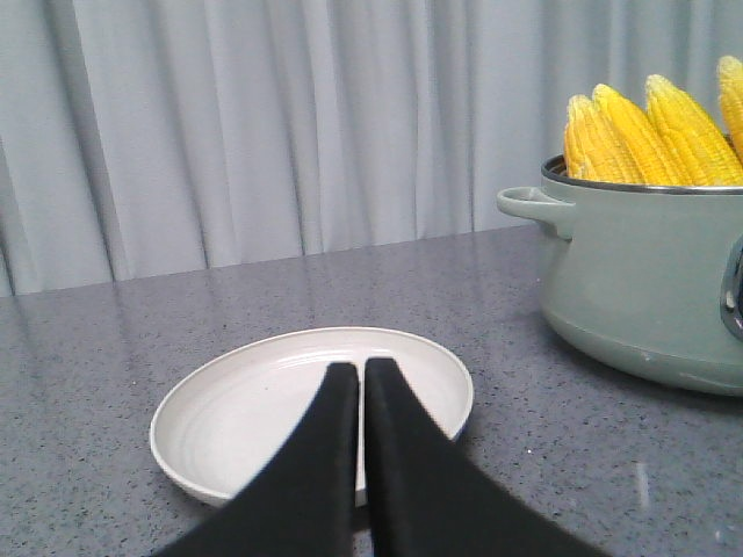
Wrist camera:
In the camera image, is the white plate at (228, 417) up or down from the grey-green pot at (641, 273)?
Answer:
Down.
To place the grey-green pot at (641, 273) at the white plate at (228, 417), which direction across the image would it travel, left or right?
Answer:
Left.
Picture the gripper moving 40 centimetres forward the way it points: would its fingertips end up past the grey-green pot at (641, 273)?
Answer:
Yes.
